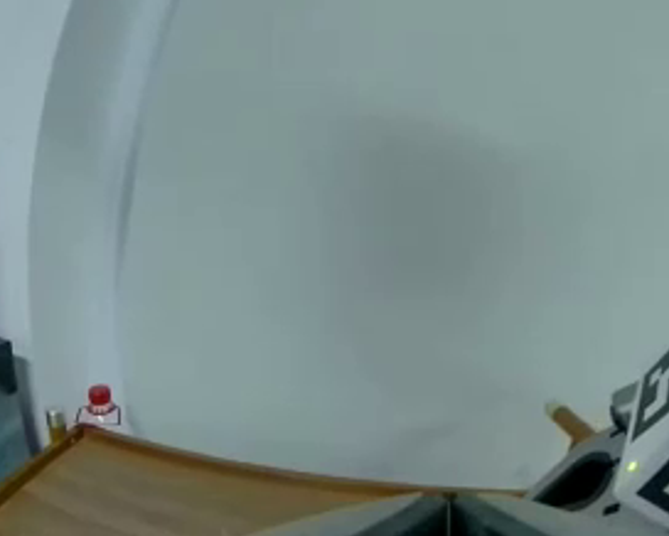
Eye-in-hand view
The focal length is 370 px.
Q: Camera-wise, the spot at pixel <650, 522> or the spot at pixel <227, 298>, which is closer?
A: Between the spot at pixel <650, 522> and the spot at pixel <227, 298>, the lens is nearest to the spot at pixel <650, 522>.
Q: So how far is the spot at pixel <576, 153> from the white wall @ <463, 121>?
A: Measured point to point, the spot at pixel <576, 153> and the white wall @ <463, 121> are 0.201 m apart.
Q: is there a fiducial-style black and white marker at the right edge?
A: Yes, partly in view.
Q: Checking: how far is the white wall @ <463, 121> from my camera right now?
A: From the lens, the white wall @ <463, 121> is about 0.526 m away.
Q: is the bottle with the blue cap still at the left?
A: Its cap is red, not blue.
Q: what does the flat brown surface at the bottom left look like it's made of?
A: It looks like wood or a wood laminate.
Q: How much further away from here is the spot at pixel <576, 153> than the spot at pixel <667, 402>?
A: How much farther the spot at pixel <576, 153> is than the spot at pixel <667, 402> from the camera: 0.407 m.
